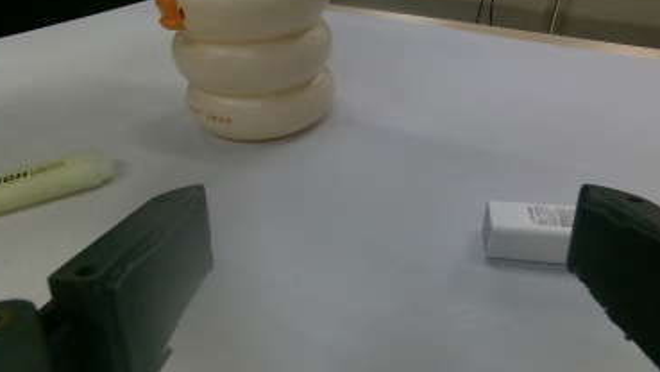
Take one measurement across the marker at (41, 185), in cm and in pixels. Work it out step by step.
Real span ~ 1.9 cm
Endpoints: (36, 166), (46, 199)
Span in pixels = sqrt((46 - 36)**2 + (199 - 166)**2) = 34 px
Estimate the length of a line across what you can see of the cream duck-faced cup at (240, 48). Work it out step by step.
Real span ~ 9.5 cm
Endpoints: (171, 52), (330, 44)
Span in pixels = sqrt((330 - 171)**2 + (52 - 44)**2) = 159 px
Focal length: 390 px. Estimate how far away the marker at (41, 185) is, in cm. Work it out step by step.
Depth = focal length * real span / span in pixels = 390 * 1.9 / 34 = 21.8 cm
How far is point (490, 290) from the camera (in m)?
0.159
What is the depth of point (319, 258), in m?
0.176
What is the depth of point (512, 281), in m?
0.162
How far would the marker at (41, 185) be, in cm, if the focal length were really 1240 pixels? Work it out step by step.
Depth = focal length * real span / span in pixels = 1240 * 1.9 / 34 = 69.3 cm
